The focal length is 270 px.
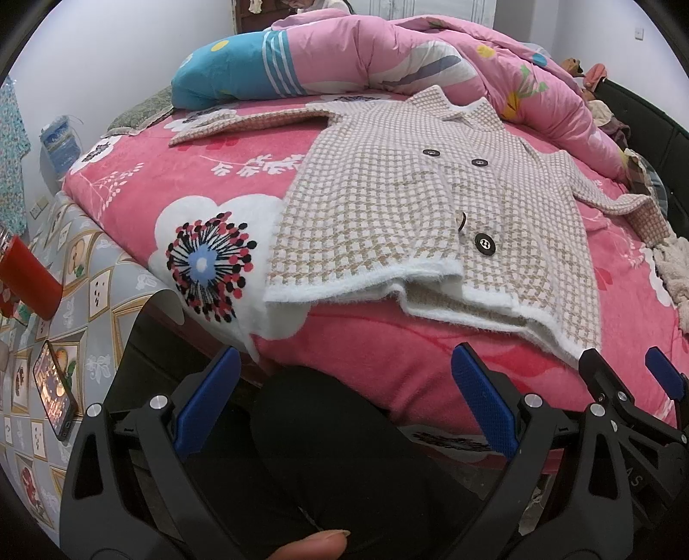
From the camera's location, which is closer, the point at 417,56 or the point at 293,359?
the point at 293,359

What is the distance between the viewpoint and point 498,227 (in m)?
0.266

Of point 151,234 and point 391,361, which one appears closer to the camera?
point 391,361

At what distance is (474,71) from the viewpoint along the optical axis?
1.677 feet

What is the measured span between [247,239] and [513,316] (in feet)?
0.903

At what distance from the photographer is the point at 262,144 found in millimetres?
411

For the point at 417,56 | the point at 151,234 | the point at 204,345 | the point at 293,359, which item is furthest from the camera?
the point at 417,56

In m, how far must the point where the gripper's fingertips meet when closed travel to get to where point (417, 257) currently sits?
0.114

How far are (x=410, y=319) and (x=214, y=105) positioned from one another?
2.774ft

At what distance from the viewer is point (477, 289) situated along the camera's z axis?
215 millimetres

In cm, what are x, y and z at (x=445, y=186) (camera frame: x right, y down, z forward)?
(11.8, -10.3, 28.5)

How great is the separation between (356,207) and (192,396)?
0.233 meters

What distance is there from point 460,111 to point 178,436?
0.730 meters

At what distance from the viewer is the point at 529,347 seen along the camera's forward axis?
19.7 cm

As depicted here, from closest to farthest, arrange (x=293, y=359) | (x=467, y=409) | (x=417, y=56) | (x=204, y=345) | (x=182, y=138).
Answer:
(x=467, y=409) < (x=293, y=359) < (x=204, y=345) < (x=182, y=138) < (x=417, y=56)

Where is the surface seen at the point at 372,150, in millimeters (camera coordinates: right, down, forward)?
(37, -169, 336)

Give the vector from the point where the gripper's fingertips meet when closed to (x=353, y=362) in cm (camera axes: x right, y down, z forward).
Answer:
(0.7, 4.6, 10.1)

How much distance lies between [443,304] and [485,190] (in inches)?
7.47

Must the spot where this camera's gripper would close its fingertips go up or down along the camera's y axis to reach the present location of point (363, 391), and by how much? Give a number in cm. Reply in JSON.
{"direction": "down", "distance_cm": 7.7}

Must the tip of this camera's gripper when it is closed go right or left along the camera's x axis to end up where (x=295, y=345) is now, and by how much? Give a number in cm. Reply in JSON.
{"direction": "left", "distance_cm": 4.8}

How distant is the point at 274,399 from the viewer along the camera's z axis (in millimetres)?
218

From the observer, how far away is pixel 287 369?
0.251 m

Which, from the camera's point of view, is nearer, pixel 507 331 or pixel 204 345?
pixel 507 331

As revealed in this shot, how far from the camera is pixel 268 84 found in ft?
1.855

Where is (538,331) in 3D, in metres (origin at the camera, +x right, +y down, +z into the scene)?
(0.176, 0.052, 0.190)

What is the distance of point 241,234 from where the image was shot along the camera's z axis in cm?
27.0

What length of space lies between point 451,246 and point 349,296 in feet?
0.325
